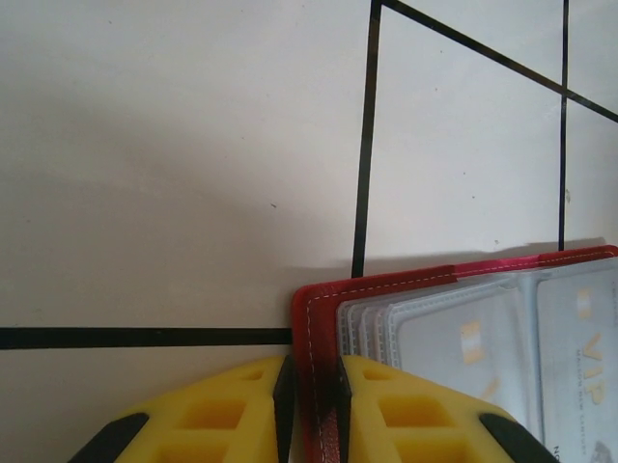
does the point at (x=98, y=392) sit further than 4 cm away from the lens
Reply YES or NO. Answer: YES.
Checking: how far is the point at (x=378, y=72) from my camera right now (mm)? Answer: 112 mm, roughly.
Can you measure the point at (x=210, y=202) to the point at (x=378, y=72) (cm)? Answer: I get 6 cm.
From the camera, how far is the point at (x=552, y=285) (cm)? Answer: Estimated at 13 cm.
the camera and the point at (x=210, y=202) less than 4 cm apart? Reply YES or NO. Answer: NO.
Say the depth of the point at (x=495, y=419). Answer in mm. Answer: Somewhere near 61 mm.
